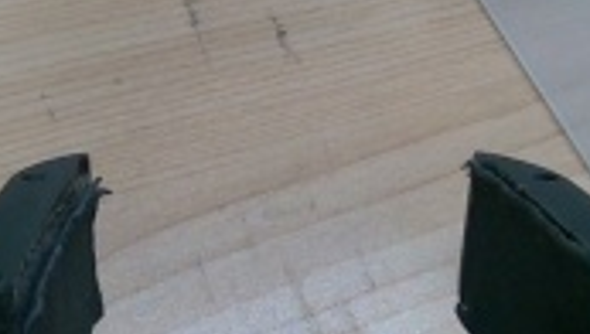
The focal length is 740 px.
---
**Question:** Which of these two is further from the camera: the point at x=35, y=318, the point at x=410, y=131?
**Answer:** The point at x=410, y=131.

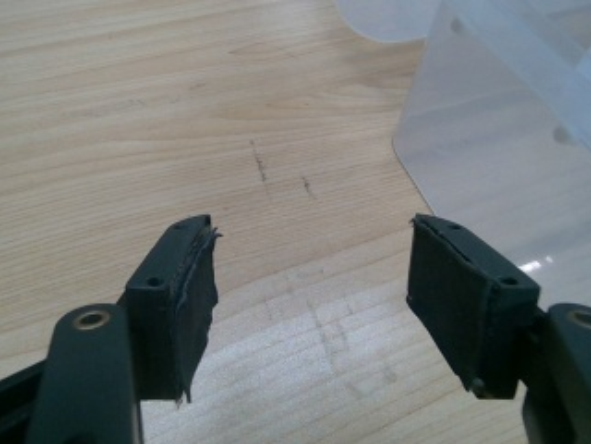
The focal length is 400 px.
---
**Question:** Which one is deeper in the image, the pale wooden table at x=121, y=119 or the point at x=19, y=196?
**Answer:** The pale wooden table at x=121, y=119.

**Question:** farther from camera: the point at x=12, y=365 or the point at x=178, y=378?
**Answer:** The point at x=12, y=365.

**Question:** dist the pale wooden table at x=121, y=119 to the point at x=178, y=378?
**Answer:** 20.1 centimetres.

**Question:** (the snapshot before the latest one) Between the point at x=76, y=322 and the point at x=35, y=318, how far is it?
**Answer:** 1.8 centimetres.

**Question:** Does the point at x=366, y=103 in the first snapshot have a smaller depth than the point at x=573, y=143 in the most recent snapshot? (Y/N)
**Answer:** N.

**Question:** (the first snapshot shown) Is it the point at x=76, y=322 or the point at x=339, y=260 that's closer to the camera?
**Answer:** The point at x=76, y=322.

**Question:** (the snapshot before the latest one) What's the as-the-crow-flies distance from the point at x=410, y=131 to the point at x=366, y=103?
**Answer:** 1.3 centimetres.

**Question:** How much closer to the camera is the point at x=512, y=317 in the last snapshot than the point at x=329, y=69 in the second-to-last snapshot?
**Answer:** 12.2 centimetres.

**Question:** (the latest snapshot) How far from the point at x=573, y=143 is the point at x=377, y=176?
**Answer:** 10.4 centimetres.

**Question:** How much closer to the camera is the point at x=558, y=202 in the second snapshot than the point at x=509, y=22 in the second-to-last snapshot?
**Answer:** 6.1 centimetres.

